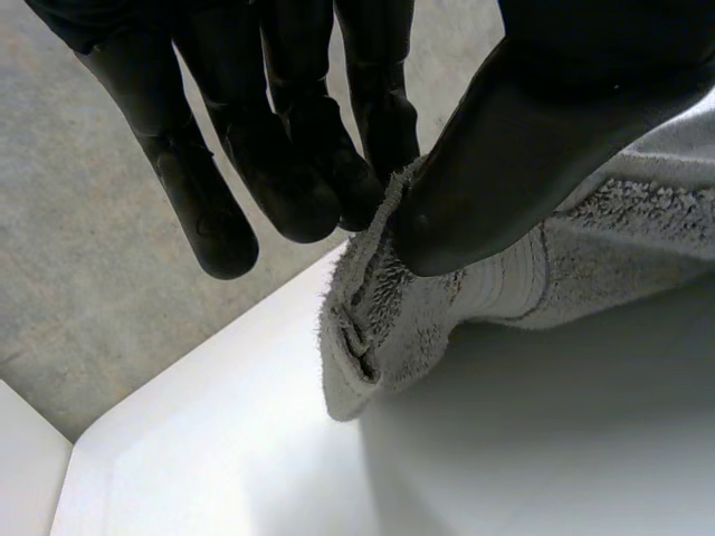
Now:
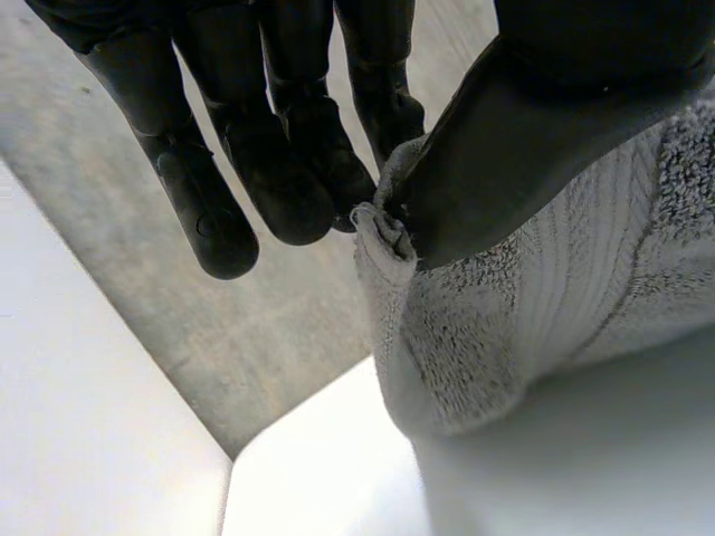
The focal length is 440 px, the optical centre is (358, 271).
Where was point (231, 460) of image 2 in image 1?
[71, 443]
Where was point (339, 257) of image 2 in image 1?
[175, 252]
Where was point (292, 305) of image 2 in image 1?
[130, 297]
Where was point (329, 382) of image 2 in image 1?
[169, 365]
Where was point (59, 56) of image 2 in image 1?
out of view
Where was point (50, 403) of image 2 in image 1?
out of view
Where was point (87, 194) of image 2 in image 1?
out of view
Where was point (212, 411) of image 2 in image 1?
[50, 400]
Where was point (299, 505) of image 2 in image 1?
[127, 475]
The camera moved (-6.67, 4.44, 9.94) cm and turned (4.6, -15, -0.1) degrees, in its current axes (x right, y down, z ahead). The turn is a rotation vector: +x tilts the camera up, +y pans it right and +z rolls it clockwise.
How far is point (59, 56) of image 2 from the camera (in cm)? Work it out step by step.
Same point in image 1: out of view, so can't triangulate
Estimated depth ≈ 50.6 cm
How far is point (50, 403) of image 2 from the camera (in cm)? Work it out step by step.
Same point in image 1: out of view, so can't triangulate
Estimated depth ≈ 33.4 cm
